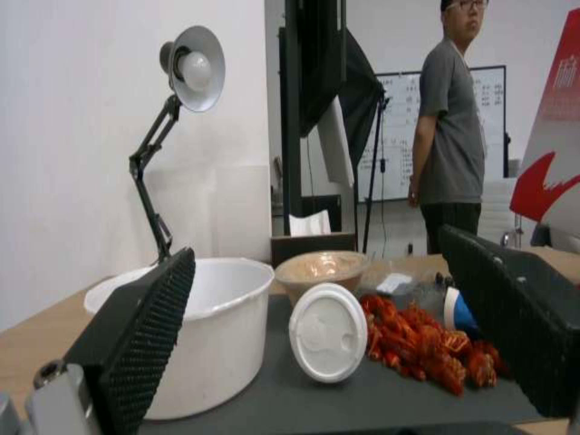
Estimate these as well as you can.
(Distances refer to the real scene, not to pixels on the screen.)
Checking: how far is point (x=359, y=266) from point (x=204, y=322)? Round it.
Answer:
Approximately 35 cm.
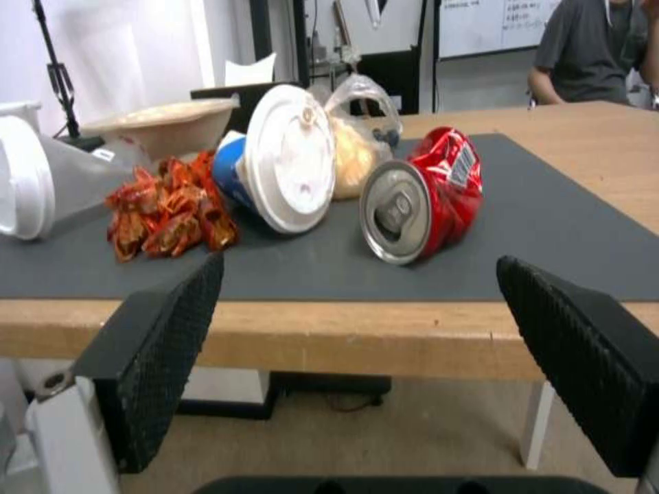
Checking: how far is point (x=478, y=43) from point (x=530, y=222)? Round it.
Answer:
Approximately 240 cm.
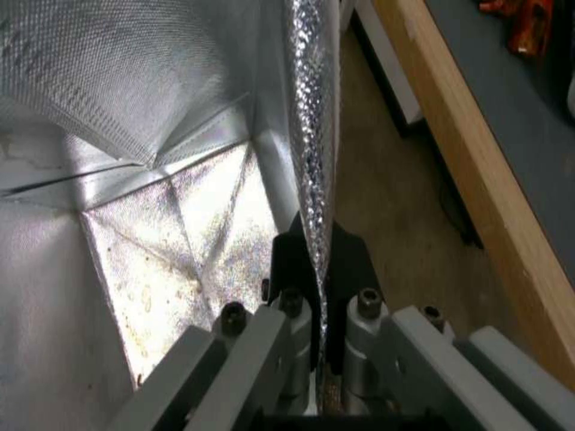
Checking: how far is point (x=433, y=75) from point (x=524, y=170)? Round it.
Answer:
Approximately 7 cm.
